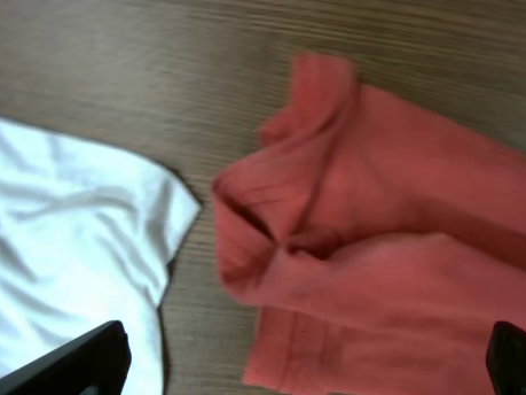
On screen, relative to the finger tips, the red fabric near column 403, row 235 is higher.
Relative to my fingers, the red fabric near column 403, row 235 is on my right.
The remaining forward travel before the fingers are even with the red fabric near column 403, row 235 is 7.7 cm.
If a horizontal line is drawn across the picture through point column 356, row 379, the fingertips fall above it.
